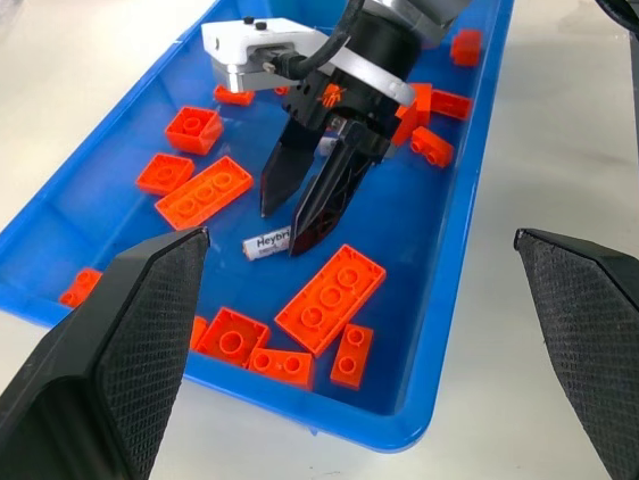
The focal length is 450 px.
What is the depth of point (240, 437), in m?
0.208
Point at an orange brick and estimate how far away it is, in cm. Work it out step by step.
Location: (317, 314)
Opposite edges: (295, 339), (366, 258)
Size in the image = sqrt((366 - 295)^2 + (339 - 258)^2) = 108 px
Real size: about 5.8 cm
Depth = focal length * real size / size in the image = 450 * 5.8 / 108 = 24.2 cm
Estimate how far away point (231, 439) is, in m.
0.208
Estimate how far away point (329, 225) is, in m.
0.251
